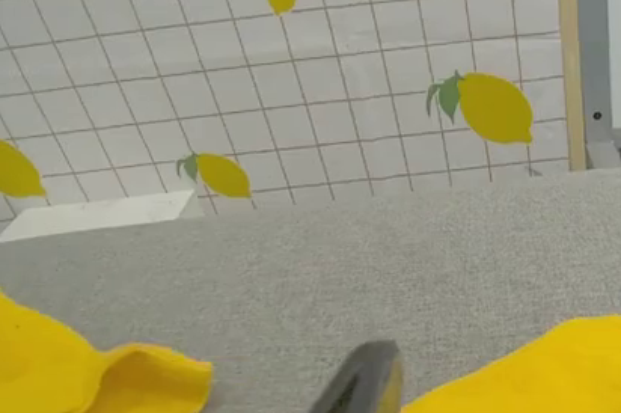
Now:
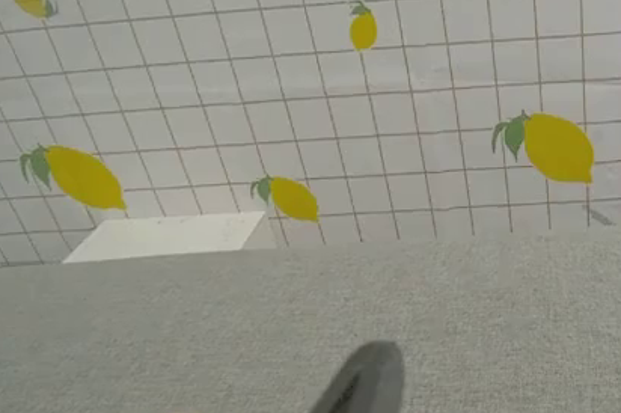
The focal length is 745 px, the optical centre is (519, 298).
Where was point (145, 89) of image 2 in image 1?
[55, 67]
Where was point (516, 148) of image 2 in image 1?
[451, 110]
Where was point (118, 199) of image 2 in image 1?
[37, 186]
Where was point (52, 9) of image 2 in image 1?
out of view
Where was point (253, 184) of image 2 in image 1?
[179, 162]
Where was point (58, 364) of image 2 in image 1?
out of view
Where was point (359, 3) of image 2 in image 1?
out of view
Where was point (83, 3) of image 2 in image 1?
out of view
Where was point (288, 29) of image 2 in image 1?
out of view
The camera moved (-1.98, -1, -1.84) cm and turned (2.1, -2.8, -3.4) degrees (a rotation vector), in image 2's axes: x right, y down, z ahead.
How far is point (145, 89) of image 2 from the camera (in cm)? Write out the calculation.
Match in image 1: (55, 67)
Lens distortion: too large to triangulate
Depth: about 84.9 cm
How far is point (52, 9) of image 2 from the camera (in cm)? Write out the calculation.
Match in image 1: out of view, so can't triangulate
Depth: about 79.9 cm
